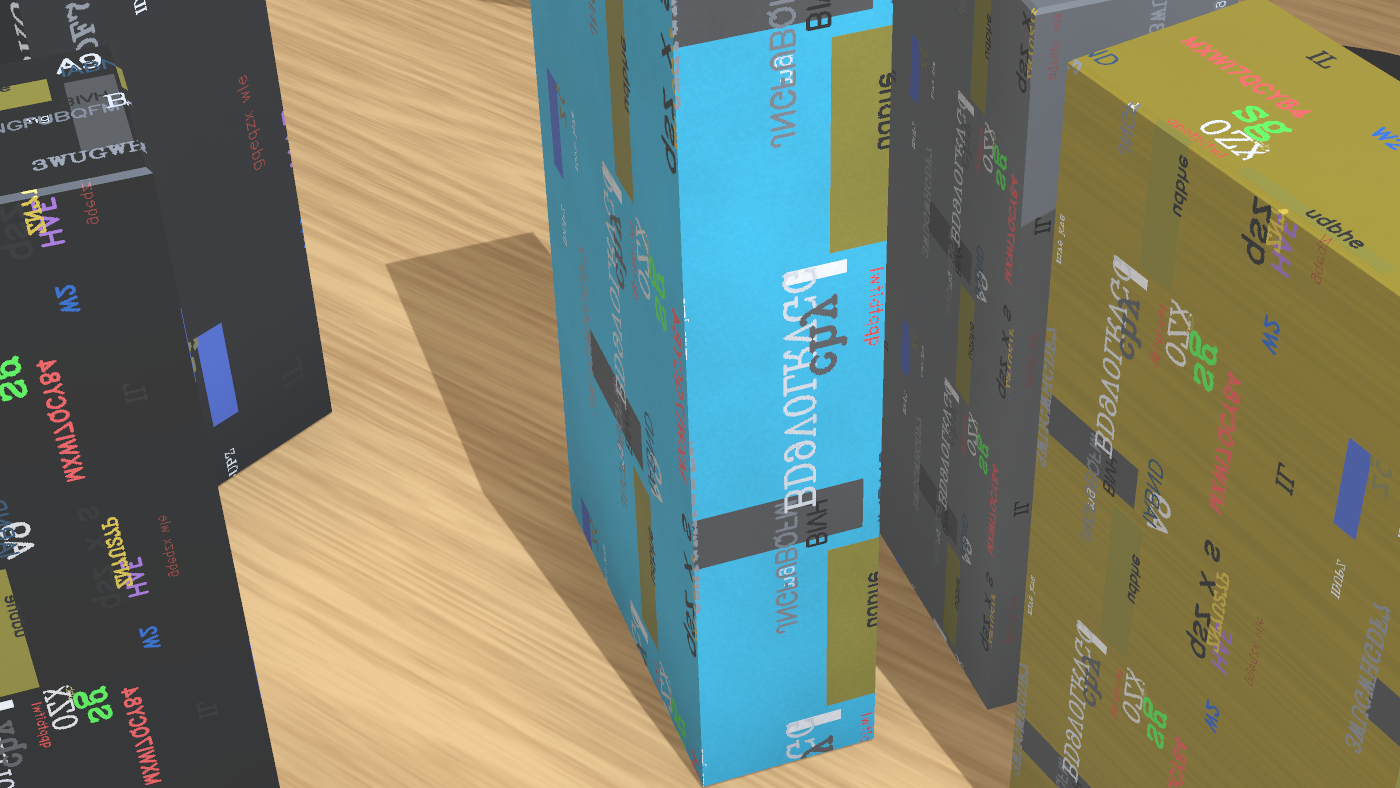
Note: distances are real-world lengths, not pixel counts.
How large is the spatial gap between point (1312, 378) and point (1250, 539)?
3.6 cm

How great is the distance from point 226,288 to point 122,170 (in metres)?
0.19

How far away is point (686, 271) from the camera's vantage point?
393mm

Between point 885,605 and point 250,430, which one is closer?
point 885,605

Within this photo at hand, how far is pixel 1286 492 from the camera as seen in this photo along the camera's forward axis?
34.1 cm

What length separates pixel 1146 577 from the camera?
38.4 centimetres

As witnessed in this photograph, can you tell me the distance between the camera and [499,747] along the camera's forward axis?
19.03 inches

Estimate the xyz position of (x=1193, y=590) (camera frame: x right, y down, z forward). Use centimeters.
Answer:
(7.9, 3.1, 37.2)

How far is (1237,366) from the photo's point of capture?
34.2 cm

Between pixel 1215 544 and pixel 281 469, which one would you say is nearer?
pixel 1215 544

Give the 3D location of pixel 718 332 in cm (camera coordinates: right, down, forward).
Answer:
(0.3, -1.1, 40.3)

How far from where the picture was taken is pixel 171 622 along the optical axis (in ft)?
1.27

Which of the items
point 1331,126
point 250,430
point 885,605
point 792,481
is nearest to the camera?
point 1331,126

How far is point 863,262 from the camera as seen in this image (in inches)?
15.94

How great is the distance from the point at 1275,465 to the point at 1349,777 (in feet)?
0.17

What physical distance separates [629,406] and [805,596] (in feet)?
0.17

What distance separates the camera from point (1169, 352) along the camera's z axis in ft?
1.17

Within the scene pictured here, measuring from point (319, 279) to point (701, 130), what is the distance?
26.0cm

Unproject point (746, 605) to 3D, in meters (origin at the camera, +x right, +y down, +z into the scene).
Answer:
(0.009, 0.040, 0.445)

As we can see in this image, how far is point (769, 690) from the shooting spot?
462 mm

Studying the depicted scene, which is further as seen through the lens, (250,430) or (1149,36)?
(250,430)

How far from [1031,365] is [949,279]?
29 mm

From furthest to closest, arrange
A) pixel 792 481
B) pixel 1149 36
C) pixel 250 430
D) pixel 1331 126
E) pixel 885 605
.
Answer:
pixel 250 430 > pixel 885 605 > pixel 792 481 > pixel 1149 36 > pixel 1331 126
